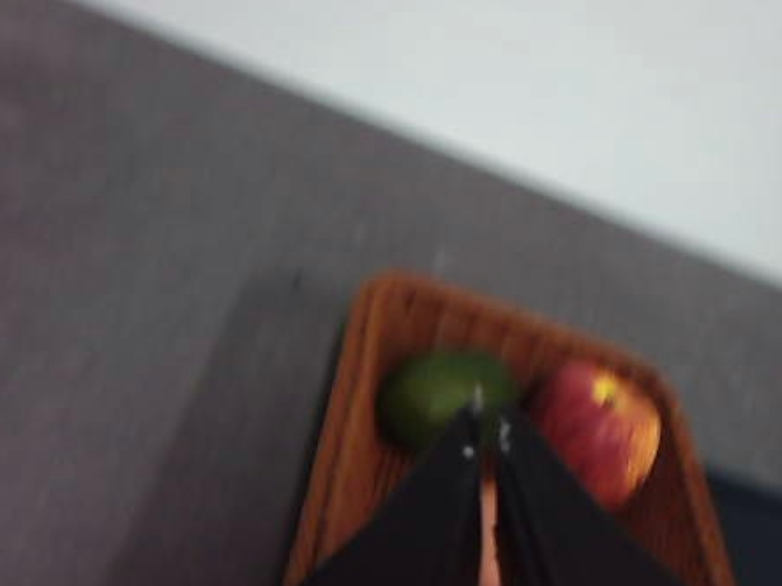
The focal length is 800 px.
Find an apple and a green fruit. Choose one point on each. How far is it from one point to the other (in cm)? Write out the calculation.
Apple: pixel (601, 422), depth ≈ 39.8 cm
Green fruit: pixel (431, 387), depth ≈ 39.4 cm
Gap in the image plane ≈ 8.6 cm
Depth gap = 39.8 - 39.4 = 0.4 cm
Distance = √(gap in the image plane² + depth gap²) = √(8.6² + 0.4²) = 8.6 cm
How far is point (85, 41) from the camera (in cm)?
64.4
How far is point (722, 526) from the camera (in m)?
0.494
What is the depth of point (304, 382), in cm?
44.6
